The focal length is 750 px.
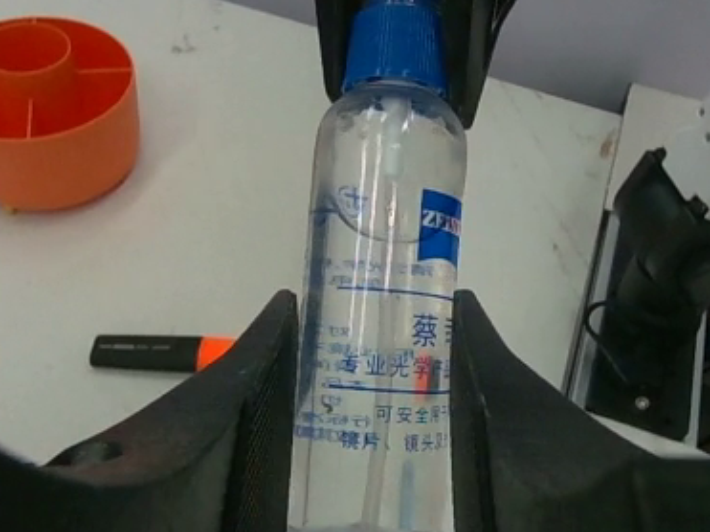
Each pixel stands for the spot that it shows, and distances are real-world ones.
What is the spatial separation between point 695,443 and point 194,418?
49.0cm

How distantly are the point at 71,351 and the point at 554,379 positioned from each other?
13.35 inches

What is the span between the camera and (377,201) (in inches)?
5.28

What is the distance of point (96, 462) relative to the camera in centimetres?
7.3

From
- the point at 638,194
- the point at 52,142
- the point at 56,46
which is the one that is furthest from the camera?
the point at 56,46

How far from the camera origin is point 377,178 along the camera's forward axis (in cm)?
13.5

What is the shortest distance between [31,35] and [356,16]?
1.641 ft

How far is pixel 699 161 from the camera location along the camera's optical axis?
16.85 inches

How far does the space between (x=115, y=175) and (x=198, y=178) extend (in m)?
0.07

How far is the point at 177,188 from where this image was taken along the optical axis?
63.7 centimetres

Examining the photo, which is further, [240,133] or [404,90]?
[240,133]

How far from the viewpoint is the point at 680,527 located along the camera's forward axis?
3.1cm

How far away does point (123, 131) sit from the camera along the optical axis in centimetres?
58.4

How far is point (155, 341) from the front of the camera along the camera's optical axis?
0.53 m

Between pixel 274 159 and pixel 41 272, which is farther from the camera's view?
pixel 274 159

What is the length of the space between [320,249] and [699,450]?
447 mm

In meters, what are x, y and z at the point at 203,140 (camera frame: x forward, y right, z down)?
(0.675, -0.135, -0.113)

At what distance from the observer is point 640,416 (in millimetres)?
508

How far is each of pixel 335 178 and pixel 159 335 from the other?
417 mm

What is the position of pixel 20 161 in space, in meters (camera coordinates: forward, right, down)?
(0.544, -0.238, -0.075)

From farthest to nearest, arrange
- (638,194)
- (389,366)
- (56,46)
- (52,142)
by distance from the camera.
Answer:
(56,46) → (52,142) → (638,194) → (389,366)

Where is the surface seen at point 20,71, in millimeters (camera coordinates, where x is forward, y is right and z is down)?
(580, -256, -149)

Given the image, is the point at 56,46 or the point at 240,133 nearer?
the point at 56,46
